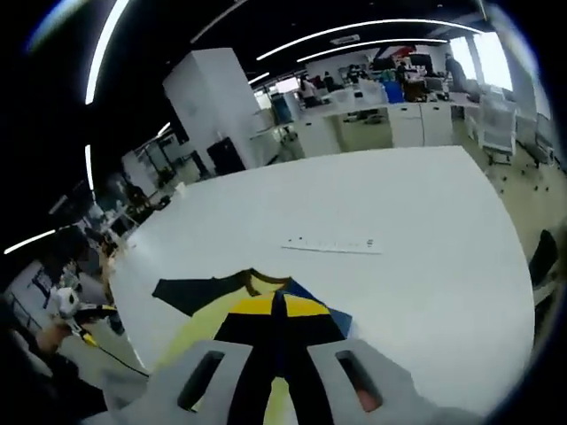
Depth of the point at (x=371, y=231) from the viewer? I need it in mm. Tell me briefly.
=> Depth: 450mm.
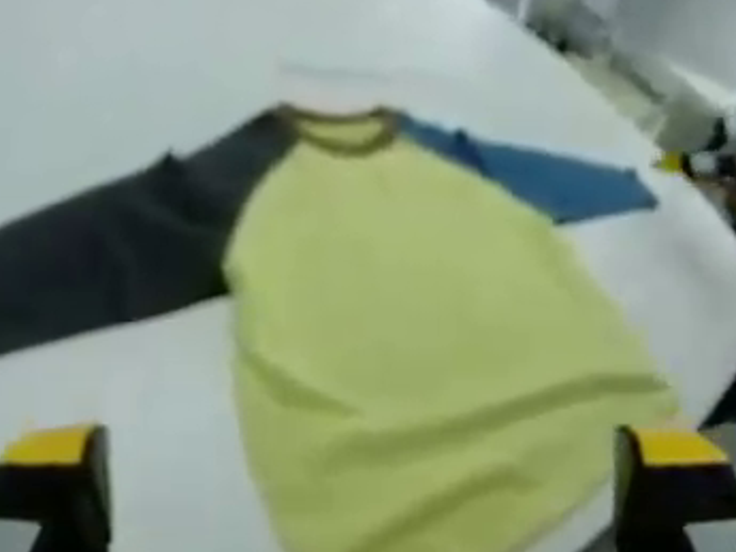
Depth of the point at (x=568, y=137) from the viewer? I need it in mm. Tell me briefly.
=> Depth: 629mm.
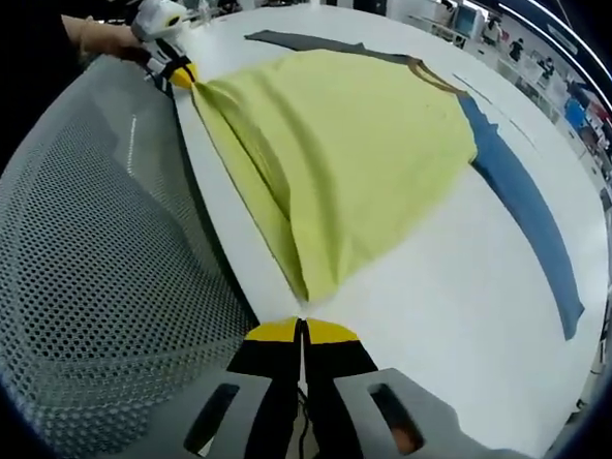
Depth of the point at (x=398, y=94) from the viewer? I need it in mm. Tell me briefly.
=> Depth: 248mm.
